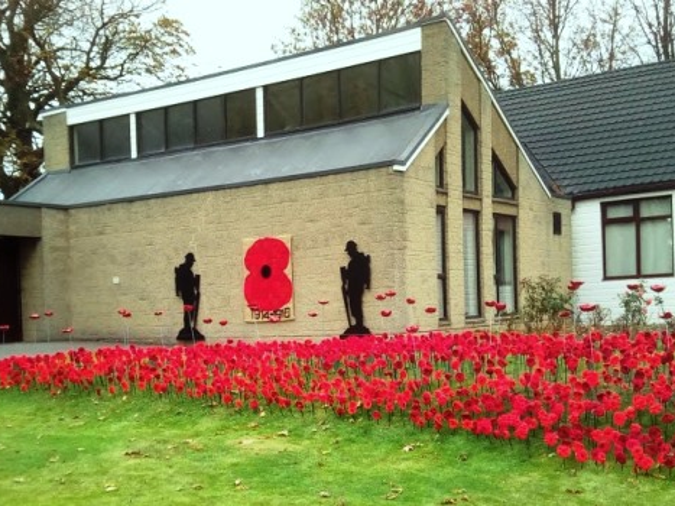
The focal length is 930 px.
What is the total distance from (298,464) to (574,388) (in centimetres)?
240

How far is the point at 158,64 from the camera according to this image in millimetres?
35663

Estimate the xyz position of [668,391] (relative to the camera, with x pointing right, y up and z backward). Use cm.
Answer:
(262, -109, -742)

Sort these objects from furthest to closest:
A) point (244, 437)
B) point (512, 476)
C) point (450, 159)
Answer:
point (450, 159) > point (244, 437) > point (512, 476)

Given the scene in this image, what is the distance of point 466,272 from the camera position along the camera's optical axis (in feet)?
62.0

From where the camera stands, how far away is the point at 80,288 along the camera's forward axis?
21.2m

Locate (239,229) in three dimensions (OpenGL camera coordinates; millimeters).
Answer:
(-1942, 471, -18429)

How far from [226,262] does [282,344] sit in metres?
7.32

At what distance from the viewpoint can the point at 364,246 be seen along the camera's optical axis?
16.8 m

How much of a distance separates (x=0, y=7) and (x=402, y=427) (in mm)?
29519

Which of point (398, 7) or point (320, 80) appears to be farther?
point (398, 7)

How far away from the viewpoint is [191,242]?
19165 mm

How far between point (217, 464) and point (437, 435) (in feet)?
6.12

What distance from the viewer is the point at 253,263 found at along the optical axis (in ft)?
59.7

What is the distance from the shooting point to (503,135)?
20.5 meters

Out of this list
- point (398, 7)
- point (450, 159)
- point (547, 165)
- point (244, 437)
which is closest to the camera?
point (244, 437)

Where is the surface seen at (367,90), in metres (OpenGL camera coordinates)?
(0.64, 3.46, -19.85)

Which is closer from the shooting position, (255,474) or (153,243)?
(255,474)

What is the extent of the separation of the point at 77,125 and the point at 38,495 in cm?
1990

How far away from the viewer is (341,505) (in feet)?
20.8

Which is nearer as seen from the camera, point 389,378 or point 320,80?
point 389,378

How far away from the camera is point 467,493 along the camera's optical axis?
6.52 metres

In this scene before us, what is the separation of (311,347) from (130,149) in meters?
14.6
